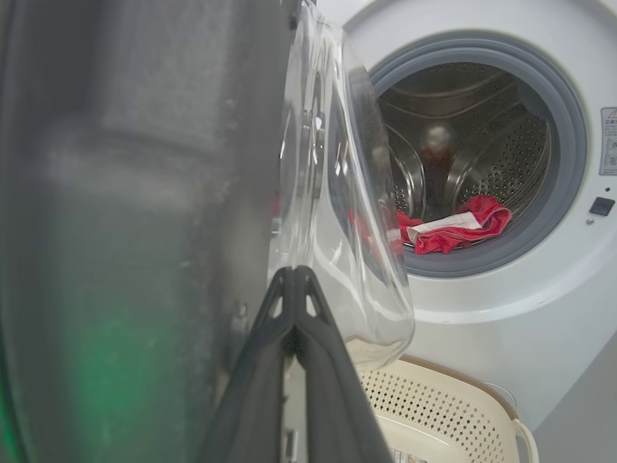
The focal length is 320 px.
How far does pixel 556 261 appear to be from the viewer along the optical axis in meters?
0.44

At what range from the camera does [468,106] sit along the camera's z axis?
0.65 m

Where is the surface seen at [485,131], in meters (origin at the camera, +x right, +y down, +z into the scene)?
(0.370, -0.209, 0.664)

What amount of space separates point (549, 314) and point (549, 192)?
18.0cm

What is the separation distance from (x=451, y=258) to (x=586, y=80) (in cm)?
27.9

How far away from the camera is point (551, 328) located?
468 mm

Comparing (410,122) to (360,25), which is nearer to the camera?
(360,25)

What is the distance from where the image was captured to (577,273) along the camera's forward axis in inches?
16.99

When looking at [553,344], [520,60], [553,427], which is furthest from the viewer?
[553,427]

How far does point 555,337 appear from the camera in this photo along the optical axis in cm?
47.2

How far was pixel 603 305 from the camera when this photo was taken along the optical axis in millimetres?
429

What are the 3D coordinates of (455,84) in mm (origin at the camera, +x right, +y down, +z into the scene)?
(298, -298, 639)

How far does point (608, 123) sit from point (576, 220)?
12.4 centimetres

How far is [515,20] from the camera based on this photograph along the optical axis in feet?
1.12

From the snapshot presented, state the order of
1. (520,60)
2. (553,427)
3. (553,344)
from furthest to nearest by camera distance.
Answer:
(553,427), (553,344), (520,60)

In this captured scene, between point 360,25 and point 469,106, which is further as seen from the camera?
point 469,106

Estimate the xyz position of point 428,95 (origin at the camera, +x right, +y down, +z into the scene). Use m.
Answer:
(0.257, -0.292, 0.676)

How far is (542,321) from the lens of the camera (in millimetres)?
469

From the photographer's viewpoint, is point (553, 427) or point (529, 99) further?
point (553, 427)

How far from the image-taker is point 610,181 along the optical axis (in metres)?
0.38

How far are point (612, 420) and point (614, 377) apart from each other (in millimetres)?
142

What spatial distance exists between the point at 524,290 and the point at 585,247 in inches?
3.80

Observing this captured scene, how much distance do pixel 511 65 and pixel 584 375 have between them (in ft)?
1.54
